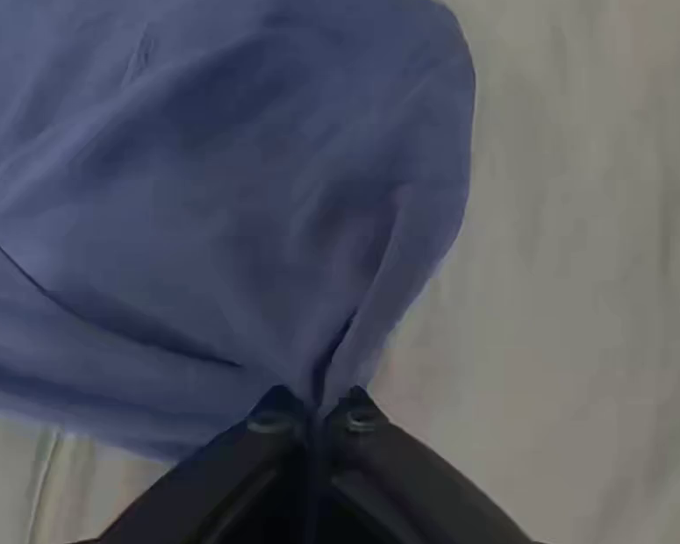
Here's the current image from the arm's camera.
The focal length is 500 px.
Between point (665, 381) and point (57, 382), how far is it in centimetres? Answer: 23.1cm.
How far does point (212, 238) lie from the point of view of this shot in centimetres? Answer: 18.1cm.
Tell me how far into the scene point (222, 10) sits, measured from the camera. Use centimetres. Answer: 20.7cm.
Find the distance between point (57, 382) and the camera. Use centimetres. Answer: 17.6cm.
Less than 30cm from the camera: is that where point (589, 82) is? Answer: Yes.
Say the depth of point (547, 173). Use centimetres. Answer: 18.6cm.
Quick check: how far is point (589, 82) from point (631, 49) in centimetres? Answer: 3.5cm.
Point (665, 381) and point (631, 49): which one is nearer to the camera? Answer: Point (665, 381).
